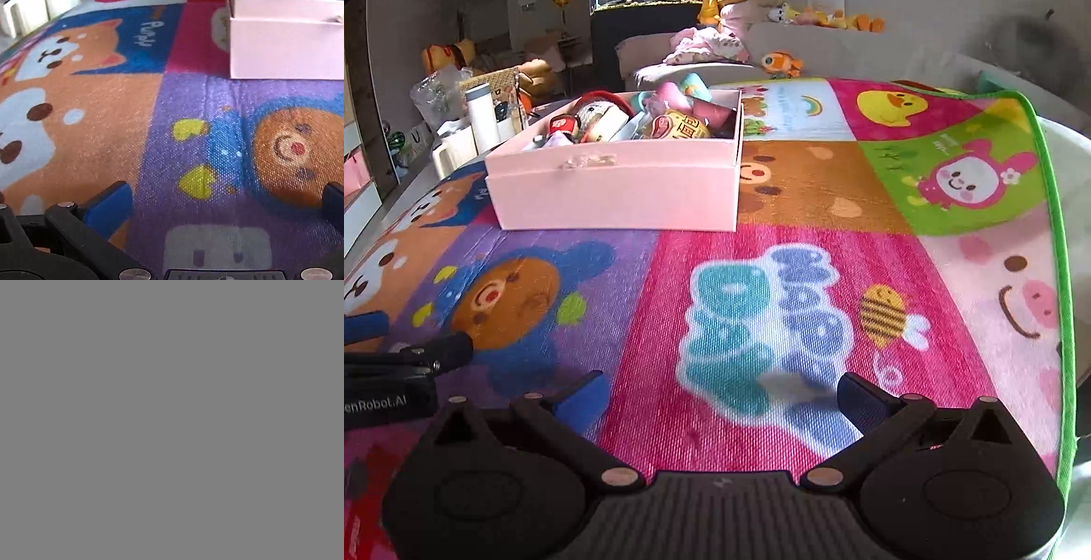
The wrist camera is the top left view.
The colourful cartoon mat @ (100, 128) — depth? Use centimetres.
20 centimetres
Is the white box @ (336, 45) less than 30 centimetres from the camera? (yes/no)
Yes
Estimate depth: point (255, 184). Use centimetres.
16 centimetres
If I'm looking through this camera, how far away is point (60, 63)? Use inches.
11 inches
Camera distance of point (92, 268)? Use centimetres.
7 centimetres
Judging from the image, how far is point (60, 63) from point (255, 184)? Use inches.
9 inches
